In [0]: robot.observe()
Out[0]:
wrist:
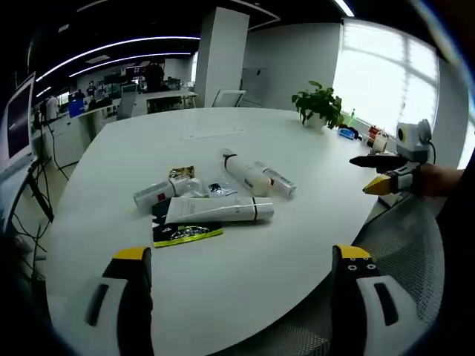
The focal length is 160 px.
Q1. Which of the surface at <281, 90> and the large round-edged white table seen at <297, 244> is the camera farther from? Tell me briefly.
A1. I'd go with the surface at <281, 90>.

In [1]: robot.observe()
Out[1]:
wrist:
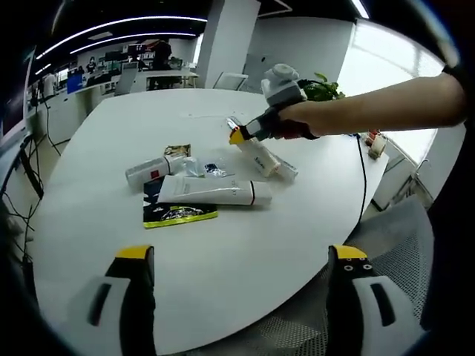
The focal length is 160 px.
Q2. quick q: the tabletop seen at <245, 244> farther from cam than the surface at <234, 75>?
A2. Nope

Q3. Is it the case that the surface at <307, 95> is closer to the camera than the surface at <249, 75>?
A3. Yep

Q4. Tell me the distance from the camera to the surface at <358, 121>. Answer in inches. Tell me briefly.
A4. Looks like 7.1 in.

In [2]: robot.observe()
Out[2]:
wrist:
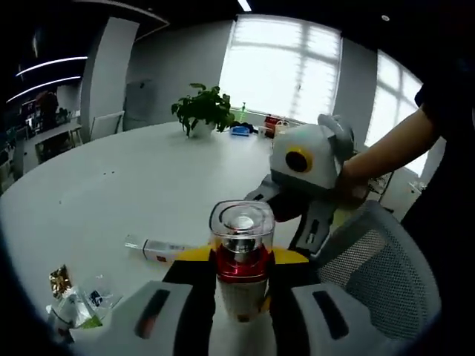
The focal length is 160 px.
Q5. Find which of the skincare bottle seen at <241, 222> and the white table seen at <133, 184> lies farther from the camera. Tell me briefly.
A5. The more distant is the white table.

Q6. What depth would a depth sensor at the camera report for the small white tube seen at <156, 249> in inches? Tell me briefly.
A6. 7.7 in, roughly.

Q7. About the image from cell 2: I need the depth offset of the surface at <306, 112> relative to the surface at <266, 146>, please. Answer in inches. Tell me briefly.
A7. 42.0 in behind.

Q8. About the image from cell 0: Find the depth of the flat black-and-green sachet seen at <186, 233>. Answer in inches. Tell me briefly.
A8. Depth: 9.2 in.

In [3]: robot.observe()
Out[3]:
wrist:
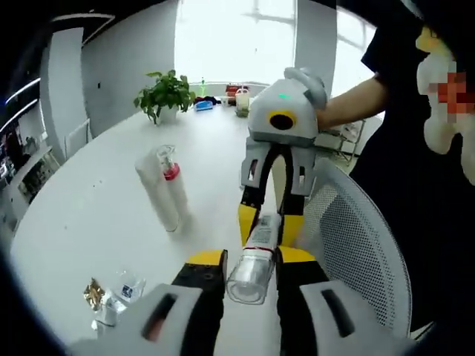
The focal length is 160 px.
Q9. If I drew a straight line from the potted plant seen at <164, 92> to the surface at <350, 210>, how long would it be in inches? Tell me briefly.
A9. It's about 37.3 in.

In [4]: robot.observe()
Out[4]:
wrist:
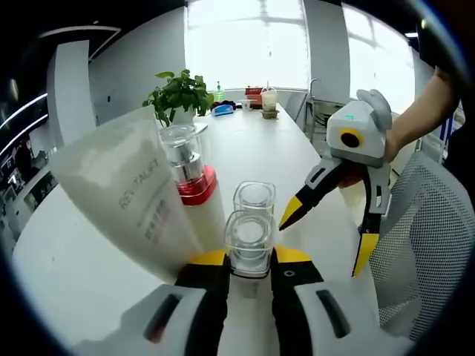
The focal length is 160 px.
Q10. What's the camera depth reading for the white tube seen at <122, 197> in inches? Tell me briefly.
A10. 1.7 in or so.

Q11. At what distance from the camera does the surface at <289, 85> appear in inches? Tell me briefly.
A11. Roughly 75.3 in.

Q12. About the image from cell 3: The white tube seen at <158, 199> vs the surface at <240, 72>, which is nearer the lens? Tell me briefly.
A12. The white tube seen at <158, 199> is nearer the lens.

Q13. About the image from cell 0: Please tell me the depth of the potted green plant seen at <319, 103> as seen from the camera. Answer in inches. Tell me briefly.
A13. Its depth is about 32.8 in.

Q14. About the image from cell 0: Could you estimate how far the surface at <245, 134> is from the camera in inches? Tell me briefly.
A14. The camera is 26.1 in from the surface at <245, 134>.

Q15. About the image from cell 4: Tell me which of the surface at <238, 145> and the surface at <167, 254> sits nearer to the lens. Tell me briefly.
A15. The surface at <167, 254> is closest.

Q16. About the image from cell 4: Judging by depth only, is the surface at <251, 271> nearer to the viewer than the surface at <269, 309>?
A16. Yep

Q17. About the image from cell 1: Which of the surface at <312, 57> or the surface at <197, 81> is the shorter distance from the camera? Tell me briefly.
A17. The surface at <312, 57> is nearer the lens.

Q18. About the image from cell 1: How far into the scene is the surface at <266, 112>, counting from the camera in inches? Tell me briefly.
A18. Close to 10.4 in.

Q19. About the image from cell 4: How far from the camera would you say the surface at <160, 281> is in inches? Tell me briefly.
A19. Depth: 6.0 in.

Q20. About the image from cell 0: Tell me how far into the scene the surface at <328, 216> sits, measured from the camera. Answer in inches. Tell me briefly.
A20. About 12.0 in from the camera.

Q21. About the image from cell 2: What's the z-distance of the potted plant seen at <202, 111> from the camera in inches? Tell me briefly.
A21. 31.1 in.

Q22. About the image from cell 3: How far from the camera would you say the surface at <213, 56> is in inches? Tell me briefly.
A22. 70.6 in, roughly.

